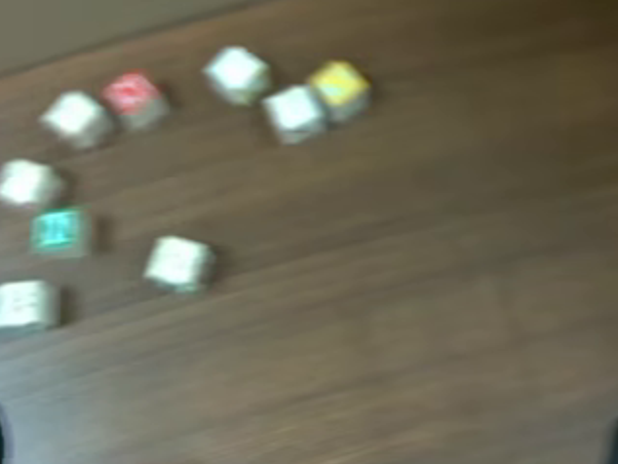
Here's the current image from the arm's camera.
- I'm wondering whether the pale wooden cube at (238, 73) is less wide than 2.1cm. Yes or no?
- No.
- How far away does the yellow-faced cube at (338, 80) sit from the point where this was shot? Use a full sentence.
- From the lens, the yellow-faced cube at (338, 80) is about 49.3cm away.
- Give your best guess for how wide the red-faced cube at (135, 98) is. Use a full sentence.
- The red-faced cube at (135, 98) is roughly 3.9cm across.
